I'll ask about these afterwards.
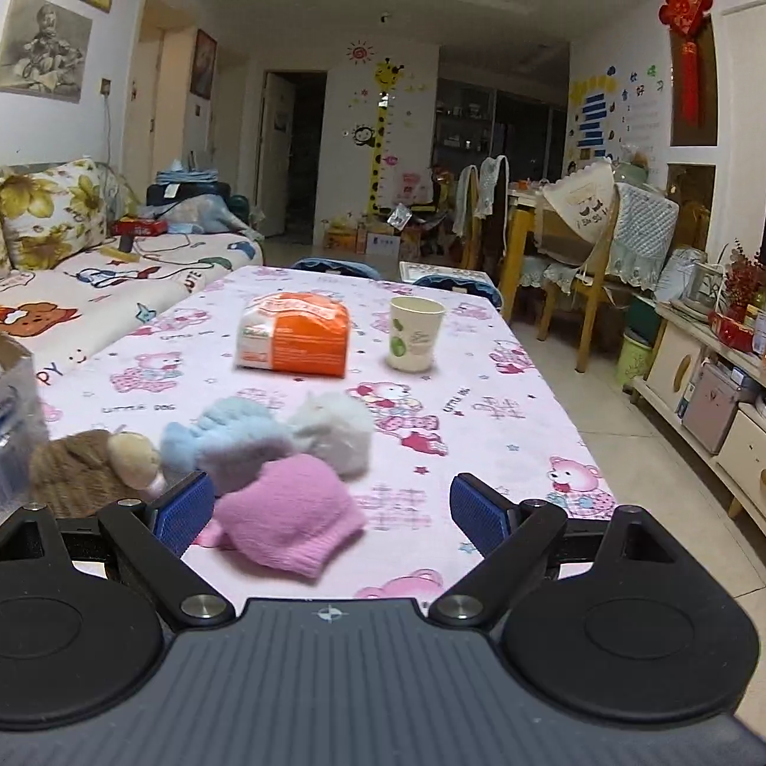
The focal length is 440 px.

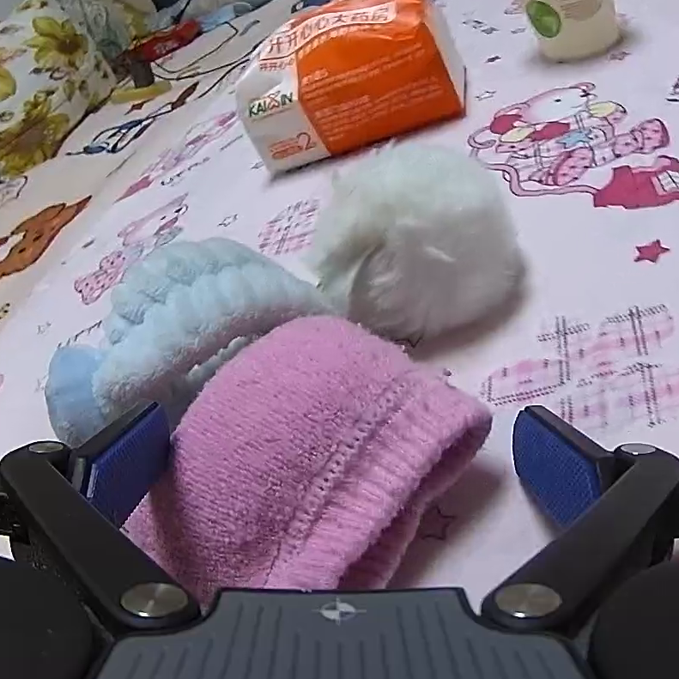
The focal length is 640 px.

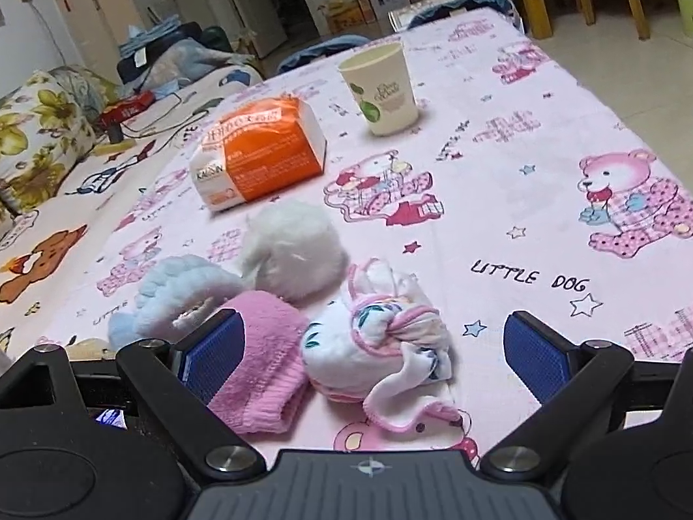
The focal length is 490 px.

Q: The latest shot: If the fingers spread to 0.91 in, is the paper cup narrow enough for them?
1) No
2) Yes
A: 1
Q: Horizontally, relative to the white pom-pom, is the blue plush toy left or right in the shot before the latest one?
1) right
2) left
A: 2
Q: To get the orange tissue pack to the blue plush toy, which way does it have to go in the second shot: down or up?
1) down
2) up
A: 1
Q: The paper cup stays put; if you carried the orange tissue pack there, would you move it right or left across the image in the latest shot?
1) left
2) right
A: 2
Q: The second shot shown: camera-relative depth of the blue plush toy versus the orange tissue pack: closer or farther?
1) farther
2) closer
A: 2
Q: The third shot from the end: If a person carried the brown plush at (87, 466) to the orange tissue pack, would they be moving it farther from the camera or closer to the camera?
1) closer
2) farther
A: 2
